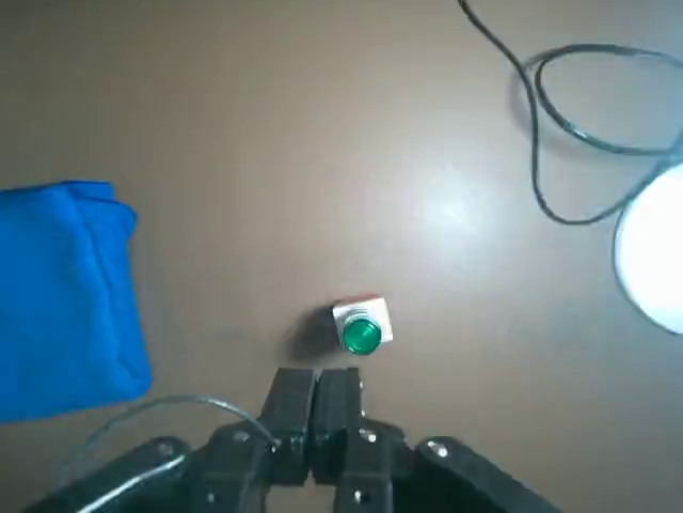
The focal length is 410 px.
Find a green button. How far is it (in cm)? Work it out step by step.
Pixel: (361, 336)
Edge pixels: (342, 336), (380, 336)
Size in pixels = 380 − 342 = 38 px
Real size ≈ 2.4 cm
Distance = focal length × real size ÷ size in pixels = 410 × 2.4 ÷ 38 = 25.9 cm
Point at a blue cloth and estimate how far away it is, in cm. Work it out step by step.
Pixel: (72, 346)
Edge pixels: (54, 185), (76, 409)
Size in pixels = √((76 − 54)² + (409 − 185)²) = 225 px
Real size ≈ 17.5 cm
Distance = focal length × real size ÷ size in pixels = 410 × 17.5 ÷ 225 = 31.9 cm
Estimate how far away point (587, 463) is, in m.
0.338
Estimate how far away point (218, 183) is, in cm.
32.9
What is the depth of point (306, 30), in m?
0.316
